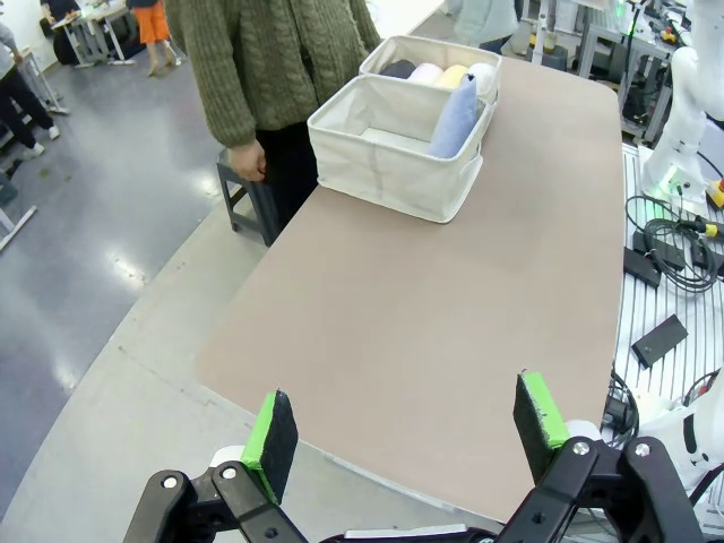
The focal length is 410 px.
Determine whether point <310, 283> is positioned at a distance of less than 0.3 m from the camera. No
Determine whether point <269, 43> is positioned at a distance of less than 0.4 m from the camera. No
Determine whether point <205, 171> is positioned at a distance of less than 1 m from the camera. No
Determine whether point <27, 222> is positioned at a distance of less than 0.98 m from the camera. No
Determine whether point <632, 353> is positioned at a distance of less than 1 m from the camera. Yes
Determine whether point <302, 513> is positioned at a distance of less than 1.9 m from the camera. Yes
